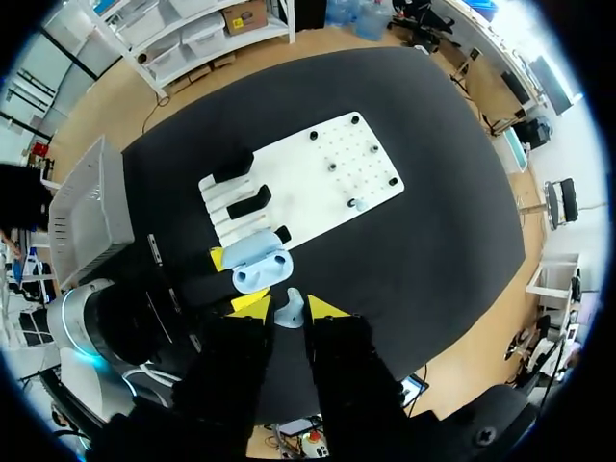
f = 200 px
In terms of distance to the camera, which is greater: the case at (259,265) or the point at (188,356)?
the point at (188,356)

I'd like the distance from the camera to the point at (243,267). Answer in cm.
15.2 centimeters

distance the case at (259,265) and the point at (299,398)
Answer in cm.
31.4 centimeters

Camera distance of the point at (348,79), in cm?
31.8 centimeters

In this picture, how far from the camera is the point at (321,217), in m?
0.291 meters

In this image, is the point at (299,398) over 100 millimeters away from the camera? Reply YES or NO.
YES

